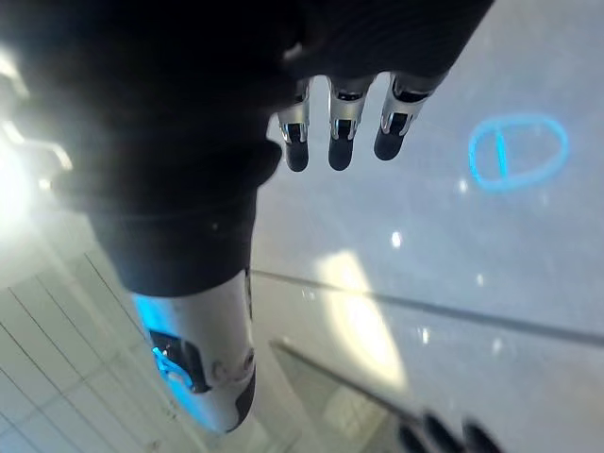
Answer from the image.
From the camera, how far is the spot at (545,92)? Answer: 14.0 centimeters
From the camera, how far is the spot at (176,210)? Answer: 5.2 centimeters
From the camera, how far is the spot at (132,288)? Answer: 6.2 centimeters
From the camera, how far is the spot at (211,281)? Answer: 6.2 centimeters
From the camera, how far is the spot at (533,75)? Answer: 14.1 centimeters
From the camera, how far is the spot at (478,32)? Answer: 15.5 centimeters
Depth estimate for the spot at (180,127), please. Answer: 4.6 centimeters
